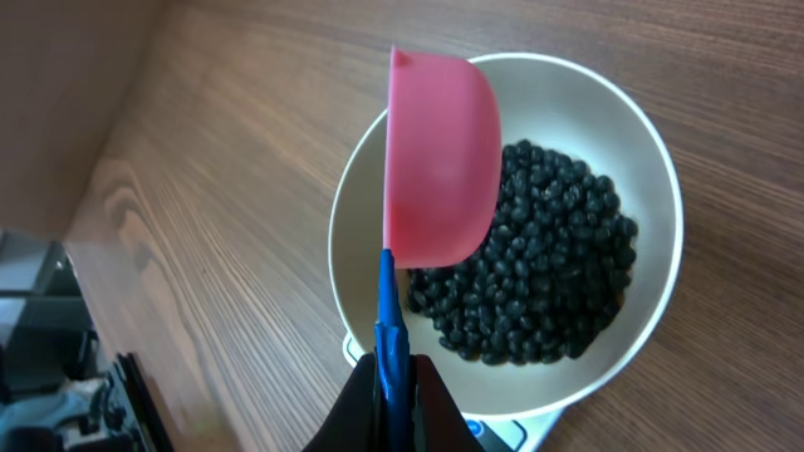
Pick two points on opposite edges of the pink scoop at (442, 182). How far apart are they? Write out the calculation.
Actual span ~ 7.0 cm
Opposite edges: (439, 265), (447, 57)
Span in the image = sqrt((447 - 439)**2 + (265 - 57)**2) = 208 px
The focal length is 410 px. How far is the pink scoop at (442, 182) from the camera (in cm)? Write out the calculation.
Distance = focal length * actual span / span in the image = 410 * 7.0 / 208 = 13.8 cm
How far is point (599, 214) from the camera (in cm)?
20.3
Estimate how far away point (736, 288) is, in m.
0.21
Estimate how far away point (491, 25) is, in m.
0.32
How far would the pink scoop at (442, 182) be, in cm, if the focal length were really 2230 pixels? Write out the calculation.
Distance = focal length * actual span / span in the image = 2230 * 7.0 / 208 = 75.0 cm
